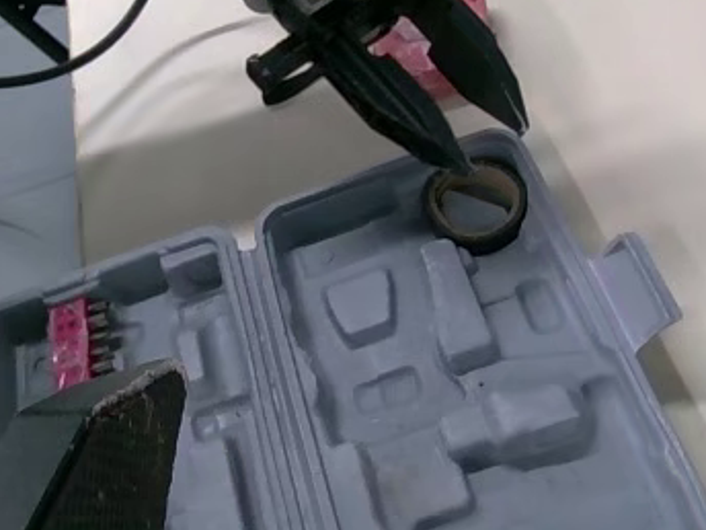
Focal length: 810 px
<question>What depth would a depth sensor at the camera report for the surface at (425,327), in centimeters?</question>
<answer>31.5 cm</answer>
<question>How far is the surface at (142,331) from me, looking through this camera, in centimeters?</question>
<answer>34.8 cm</answer>
<question>What's the length of the vector from the surface at (378,313) to the surface at (429,313), in centimeters?</question>
<answer>2.0 cm</answer>
<question>distance camera the surface at (378,313)
(Unit: centimeters)</question>
<answer>32.0 cm</answer>
